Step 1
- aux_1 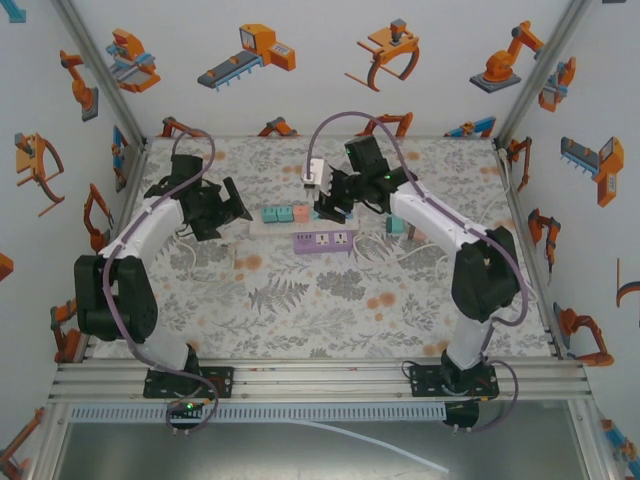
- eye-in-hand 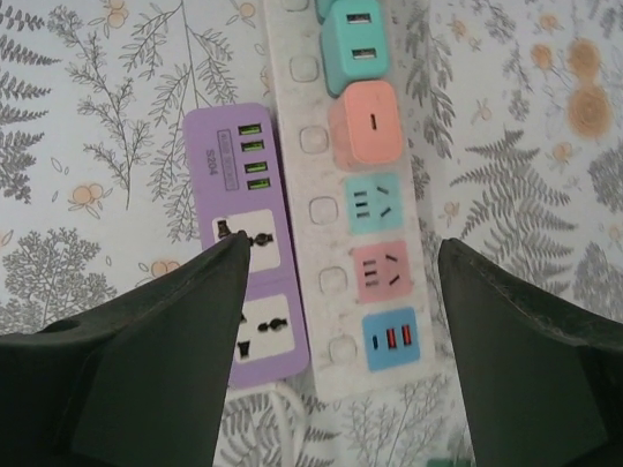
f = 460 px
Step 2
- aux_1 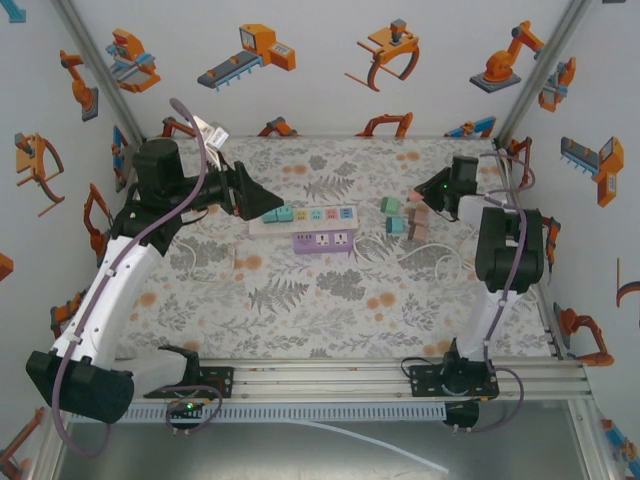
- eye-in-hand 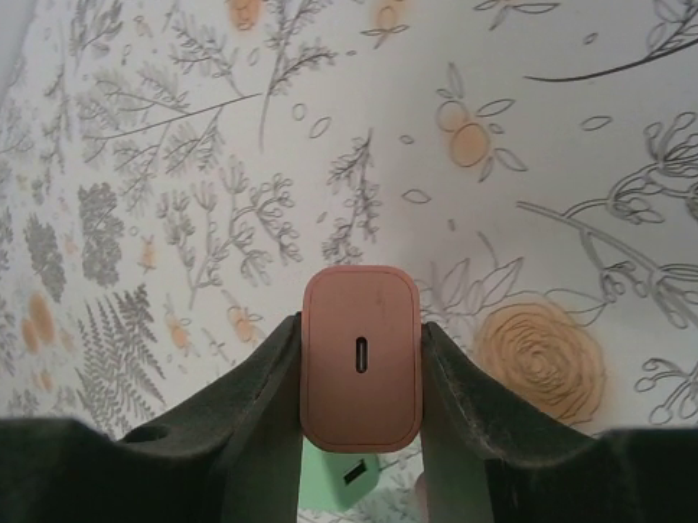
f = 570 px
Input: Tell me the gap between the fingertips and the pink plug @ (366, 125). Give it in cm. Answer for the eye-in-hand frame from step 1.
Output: 9.6
